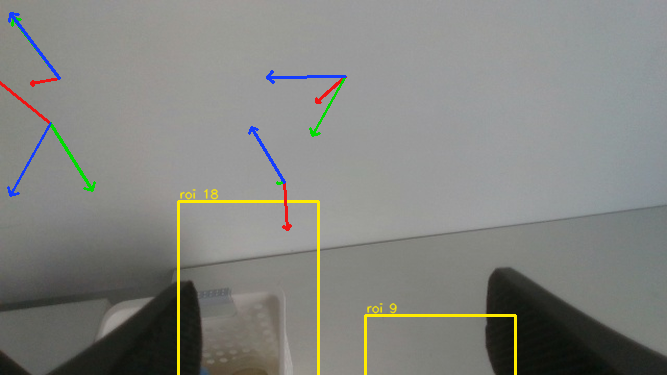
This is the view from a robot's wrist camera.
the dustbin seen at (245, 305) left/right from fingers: left: 92 mm
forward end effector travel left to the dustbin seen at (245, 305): 302 mm
